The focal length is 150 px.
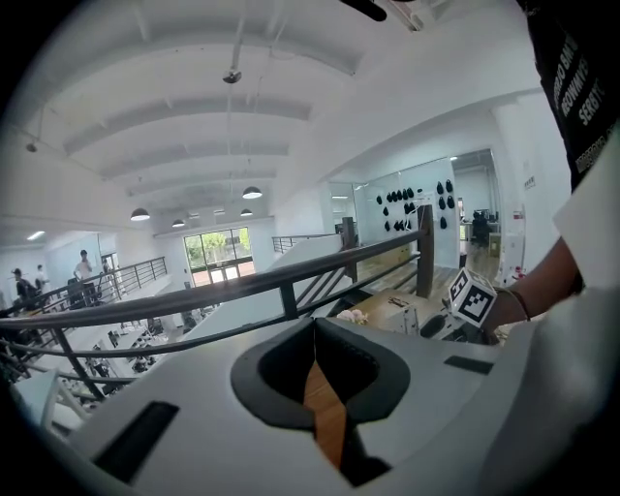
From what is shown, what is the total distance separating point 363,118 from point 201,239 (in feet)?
21.490

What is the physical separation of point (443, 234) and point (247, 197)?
4.685 meters

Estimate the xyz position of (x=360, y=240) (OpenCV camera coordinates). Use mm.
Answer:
(1457, -185, 4156)

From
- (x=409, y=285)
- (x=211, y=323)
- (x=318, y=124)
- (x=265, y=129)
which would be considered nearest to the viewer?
(x=211, y=323)

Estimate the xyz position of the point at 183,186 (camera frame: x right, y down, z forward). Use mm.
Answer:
(-4101, -1953, 3626)

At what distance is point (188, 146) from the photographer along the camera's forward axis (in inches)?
98.83

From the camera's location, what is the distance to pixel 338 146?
2.213m

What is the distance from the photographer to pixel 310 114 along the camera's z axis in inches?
101.91

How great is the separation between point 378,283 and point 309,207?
2560mm

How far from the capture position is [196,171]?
3516 mm

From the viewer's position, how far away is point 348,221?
2500 mm

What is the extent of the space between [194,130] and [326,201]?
350.4 cm

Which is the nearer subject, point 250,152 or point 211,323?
point 211,323

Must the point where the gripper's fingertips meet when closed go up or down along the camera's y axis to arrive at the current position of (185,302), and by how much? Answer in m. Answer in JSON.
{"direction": "down", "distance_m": 0.159}

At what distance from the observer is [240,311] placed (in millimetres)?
1847

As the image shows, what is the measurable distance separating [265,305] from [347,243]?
67.10 inches

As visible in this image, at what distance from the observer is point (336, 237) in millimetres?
2606

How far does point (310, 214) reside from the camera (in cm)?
395.2

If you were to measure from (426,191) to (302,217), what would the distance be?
3.300 meters

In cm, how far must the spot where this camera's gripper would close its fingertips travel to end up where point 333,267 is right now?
64.2

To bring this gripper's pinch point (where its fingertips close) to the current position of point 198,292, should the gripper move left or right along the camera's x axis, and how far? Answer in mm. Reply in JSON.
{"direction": "left", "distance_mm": 441}

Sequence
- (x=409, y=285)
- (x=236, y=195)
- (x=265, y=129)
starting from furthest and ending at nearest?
(x=236, y=195)
(x=265, y=129)
(x=409, y=285)

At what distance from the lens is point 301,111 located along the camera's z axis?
8.130 ft

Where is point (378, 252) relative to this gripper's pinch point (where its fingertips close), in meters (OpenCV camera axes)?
(0.424, -0.019, 0.783)

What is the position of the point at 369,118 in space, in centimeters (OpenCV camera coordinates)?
(80.9, -178.3, 156.0)

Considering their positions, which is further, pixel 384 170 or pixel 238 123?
pixel 384 170
